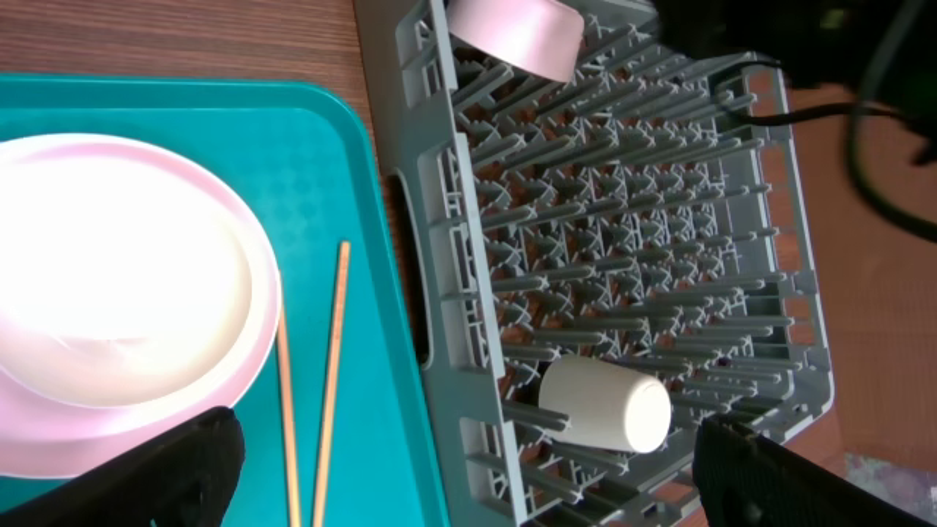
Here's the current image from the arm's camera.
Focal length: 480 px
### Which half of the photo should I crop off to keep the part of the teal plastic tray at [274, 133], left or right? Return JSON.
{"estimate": "right"}

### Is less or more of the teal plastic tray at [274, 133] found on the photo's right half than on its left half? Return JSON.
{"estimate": "less"}

